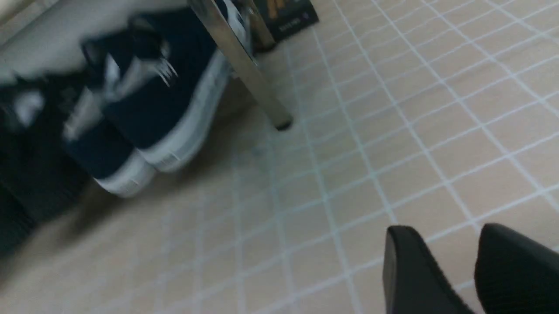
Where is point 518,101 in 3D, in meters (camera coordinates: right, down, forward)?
(0.189, -0.047, 0.315)

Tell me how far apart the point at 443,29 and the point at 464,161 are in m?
0.20

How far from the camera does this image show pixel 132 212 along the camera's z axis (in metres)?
0.47

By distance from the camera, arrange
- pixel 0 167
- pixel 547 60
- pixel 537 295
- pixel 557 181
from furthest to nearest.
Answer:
pixel 0 167 > pixel 547 60 > pixel 557 181 > pixel 537 295

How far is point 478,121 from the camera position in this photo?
0.32 m

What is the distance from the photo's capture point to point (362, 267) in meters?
0.28

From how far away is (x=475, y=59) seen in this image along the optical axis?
1.229 ft

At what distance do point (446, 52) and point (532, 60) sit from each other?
81mm

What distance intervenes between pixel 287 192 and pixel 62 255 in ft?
0.99

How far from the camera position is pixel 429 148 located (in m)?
0.32

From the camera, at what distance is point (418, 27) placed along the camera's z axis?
0.46 meters

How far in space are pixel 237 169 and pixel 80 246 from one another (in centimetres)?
21.4

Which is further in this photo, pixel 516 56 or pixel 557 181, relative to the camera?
pixel 516 56

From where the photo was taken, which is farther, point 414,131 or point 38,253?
point 38,253

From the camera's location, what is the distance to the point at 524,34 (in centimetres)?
37.0

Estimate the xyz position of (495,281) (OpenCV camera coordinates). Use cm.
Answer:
(6.0, 3.4, 11.0)

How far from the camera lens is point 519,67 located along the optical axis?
1.118 feet

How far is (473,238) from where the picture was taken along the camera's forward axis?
25.3 cm

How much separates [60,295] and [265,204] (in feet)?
0.82

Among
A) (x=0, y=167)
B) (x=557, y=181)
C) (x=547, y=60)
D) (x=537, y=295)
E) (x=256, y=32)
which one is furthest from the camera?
(x=256, y=32)

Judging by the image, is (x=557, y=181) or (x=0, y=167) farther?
(x=0, y=167)

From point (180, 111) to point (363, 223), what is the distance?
0.695 ft

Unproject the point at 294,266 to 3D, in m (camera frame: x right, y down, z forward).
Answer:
(0.011, 0.082, 0.303)
